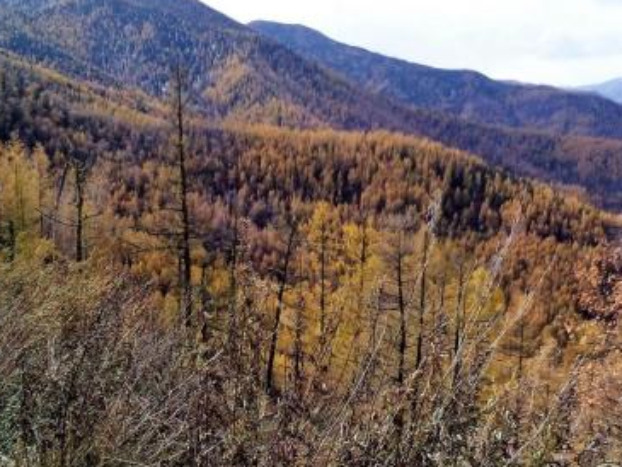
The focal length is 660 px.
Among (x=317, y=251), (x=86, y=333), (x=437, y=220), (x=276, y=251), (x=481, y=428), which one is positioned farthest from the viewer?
(x=276, y=251)

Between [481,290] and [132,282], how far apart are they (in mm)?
6083

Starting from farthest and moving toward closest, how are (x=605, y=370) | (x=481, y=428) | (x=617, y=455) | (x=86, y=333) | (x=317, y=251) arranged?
1. (x=317, y=251)
2. (x=605, y=370)
3. (x=86, y=333)
4. (x=617, y=455)
5. (x=481, y=428)

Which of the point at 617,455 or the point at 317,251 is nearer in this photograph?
the point at 617,455

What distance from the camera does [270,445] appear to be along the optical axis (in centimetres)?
219

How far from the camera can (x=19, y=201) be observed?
40.4 meters

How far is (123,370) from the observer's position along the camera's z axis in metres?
3.91

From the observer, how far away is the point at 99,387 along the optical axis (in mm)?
3232

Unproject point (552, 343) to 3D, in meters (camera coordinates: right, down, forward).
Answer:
(0.85, 0.39, 2.28)

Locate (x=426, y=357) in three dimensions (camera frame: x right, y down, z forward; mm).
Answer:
(410, 437, 2302)

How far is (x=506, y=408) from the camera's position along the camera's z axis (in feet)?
8.27

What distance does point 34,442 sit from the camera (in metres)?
3.10

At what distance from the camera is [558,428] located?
238cm

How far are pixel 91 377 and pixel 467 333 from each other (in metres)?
1.87

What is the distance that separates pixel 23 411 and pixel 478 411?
1917 mm

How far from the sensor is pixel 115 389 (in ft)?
11.6

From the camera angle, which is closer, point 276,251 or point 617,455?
point 617,455

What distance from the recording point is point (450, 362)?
2.48 m

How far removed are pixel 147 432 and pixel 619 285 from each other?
1316cm

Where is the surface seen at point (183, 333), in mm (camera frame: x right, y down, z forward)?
(-901, 706, 4645)

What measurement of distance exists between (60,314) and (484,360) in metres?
3.41

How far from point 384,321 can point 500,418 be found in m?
0.60
